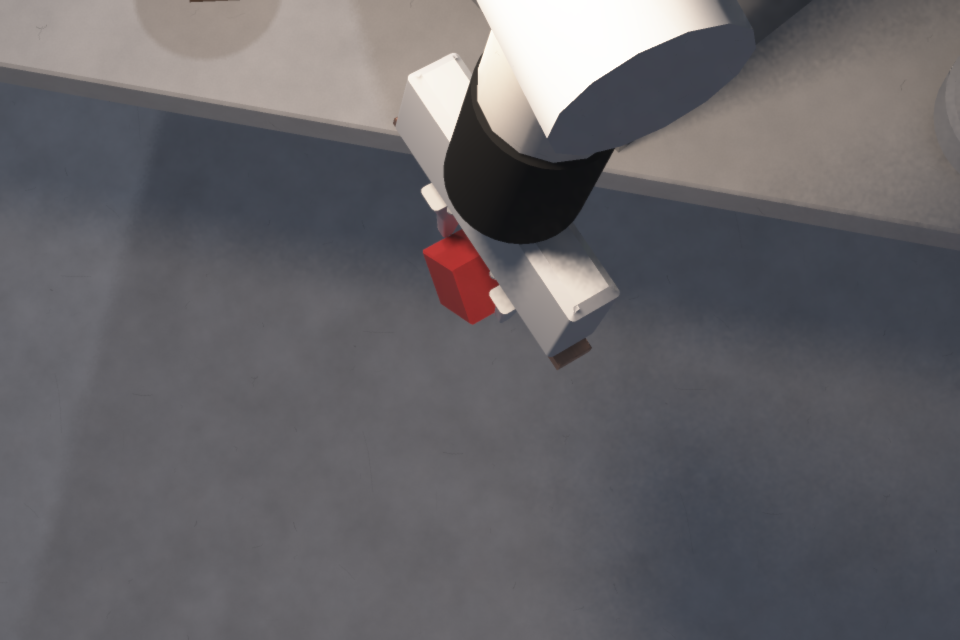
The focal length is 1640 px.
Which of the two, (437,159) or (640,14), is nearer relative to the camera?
(640,14)

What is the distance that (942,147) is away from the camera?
940 mm

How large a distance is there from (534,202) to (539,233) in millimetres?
32

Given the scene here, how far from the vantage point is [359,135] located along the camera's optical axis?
3.178 feet

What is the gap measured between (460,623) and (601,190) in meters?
0.454

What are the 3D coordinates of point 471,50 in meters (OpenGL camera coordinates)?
(-0.005, 0.159, -0.969)

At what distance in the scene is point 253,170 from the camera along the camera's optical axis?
1674mm

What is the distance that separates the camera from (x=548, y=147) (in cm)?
56.8

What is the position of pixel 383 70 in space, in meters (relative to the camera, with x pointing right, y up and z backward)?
(-0.057, 0.147, -0.967)

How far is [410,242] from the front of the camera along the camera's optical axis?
1.649 meters

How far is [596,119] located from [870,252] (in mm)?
1179

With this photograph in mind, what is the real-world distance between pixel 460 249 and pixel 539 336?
8.0 cm

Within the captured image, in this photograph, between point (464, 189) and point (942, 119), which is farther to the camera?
point (942, 119)

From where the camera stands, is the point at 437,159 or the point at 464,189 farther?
the point at 437,159

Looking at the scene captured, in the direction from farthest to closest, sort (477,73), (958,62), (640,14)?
(958,62), (477,73), (640,14)

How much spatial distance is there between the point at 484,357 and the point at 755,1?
30.08 inches

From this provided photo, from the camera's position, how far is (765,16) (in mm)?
932

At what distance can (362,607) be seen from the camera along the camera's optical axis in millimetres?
1549

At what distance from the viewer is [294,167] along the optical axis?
5.491ft

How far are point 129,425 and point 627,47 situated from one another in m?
1.201

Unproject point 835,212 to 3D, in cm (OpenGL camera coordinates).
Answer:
(20.3, 6.1, -93.9)

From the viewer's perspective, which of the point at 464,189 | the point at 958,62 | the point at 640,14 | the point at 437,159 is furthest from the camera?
the point at 958,62

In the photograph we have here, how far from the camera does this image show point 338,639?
154.1 cm
